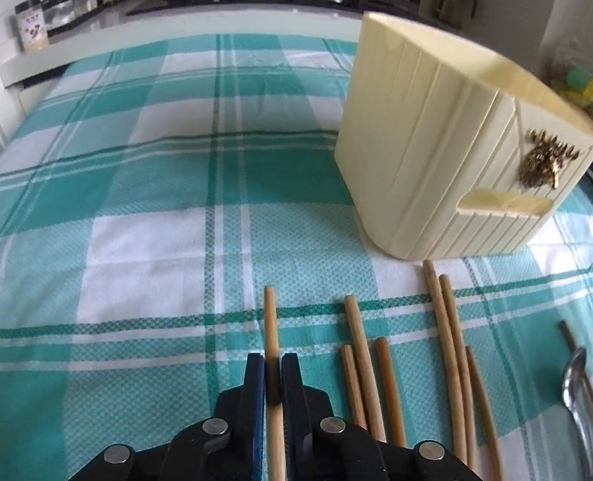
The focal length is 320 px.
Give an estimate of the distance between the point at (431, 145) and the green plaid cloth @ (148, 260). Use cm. ~16.7 cm.
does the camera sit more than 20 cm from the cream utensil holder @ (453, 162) Nope.
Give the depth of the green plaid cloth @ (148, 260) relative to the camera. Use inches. ~6.9 in.
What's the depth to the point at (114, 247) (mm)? ~178 mm.
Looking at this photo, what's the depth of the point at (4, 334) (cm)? ~12.8 cm.
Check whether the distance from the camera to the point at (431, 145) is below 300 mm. Yep.
